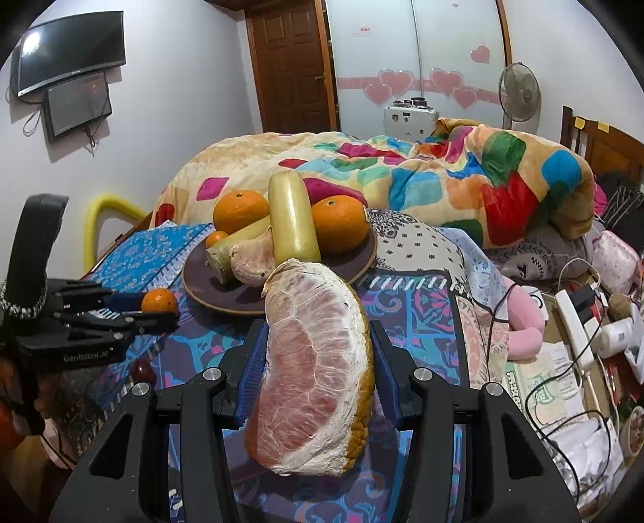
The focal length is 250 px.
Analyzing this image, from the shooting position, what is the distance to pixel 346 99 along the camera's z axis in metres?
1.657

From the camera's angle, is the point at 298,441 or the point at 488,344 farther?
the point at 488,344

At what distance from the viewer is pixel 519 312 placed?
322 mm

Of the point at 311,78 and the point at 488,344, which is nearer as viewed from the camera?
the point at 488,344

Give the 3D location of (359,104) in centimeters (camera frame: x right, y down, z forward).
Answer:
(35.5, -129.1, 165.3)

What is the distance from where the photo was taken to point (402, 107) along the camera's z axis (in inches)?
53.23

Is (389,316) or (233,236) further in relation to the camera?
(233,236)

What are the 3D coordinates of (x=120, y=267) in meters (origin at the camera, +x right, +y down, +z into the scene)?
(-0.302, 0.001, 0.301)

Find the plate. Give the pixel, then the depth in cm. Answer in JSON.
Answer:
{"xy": [226, 300], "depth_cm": 19.4}

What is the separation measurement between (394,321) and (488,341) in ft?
0.807

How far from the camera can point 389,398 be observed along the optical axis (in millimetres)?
72

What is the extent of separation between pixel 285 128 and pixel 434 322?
9.182ft

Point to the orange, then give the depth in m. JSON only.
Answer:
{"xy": [160, 302], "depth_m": 0.184}

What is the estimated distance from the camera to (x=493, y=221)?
1.299ft

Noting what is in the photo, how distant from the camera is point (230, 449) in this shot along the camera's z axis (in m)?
0.108

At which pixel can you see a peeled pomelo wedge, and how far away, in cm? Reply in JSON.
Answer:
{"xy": [314, 370], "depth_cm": 9.1}

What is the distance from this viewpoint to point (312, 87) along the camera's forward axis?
2.071 m

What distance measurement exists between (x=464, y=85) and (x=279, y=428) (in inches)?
87.41

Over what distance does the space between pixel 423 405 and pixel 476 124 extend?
1.071 meters

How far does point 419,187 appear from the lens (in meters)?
0.478

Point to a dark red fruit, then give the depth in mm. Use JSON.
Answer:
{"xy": [143, 370], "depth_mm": 137}
